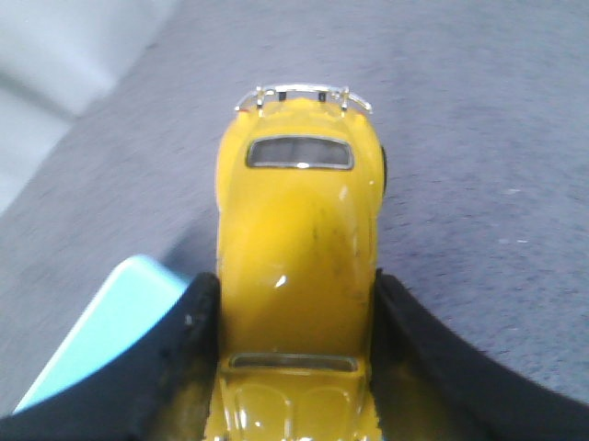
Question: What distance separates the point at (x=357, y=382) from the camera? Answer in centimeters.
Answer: 7cm

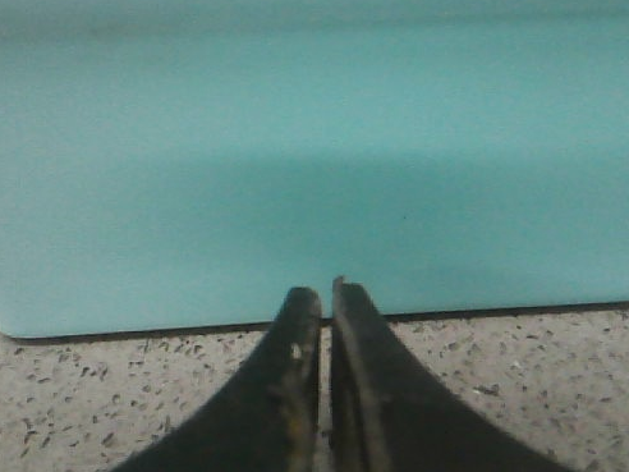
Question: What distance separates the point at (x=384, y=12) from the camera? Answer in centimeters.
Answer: 11cm

